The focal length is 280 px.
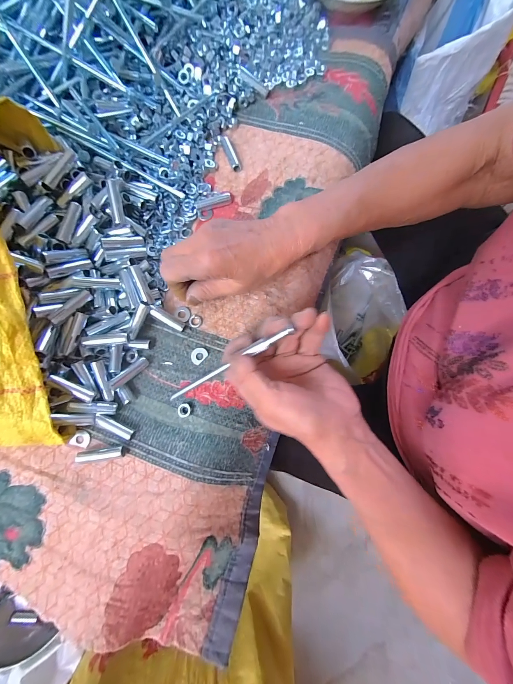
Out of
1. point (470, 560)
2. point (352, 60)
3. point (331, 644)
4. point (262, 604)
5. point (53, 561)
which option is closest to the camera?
point (470, 560)

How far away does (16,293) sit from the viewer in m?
0.223

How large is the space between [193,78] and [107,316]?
310 mm

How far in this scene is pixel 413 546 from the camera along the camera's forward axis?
0.231 m

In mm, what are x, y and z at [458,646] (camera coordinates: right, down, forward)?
(158, 237, 219)

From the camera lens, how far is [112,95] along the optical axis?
31.1cm

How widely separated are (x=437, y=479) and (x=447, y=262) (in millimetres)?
352

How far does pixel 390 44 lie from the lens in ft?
1.214

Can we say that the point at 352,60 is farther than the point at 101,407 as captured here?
Yes

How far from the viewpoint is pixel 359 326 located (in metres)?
0.744

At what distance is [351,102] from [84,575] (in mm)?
583

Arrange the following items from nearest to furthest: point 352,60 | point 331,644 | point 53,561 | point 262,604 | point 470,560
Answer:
point 470,560, point 53,561, point 352,60, point 262,604, point 331,644

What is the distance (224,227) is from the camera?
257mm

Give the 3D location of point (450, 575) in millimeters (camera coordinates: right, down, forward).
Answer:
(154, 185, 223)

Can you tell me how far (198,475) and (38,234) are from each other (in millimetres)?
280

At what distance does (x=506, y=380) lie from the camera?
0.198 meters

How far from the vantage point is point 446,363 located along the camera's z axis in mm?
277

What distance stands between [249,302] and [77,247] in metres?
0.185

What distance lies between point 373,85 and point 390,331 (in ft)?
1.355

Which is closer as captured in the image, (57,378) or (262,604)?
(57,378)

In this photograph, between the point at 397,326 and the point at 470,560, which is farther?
the point at 397,326

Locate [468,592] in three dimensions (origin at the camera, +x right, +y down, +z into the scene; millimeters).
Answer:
(165, 194, 219)

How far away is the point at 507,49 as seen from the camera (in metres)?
0.611
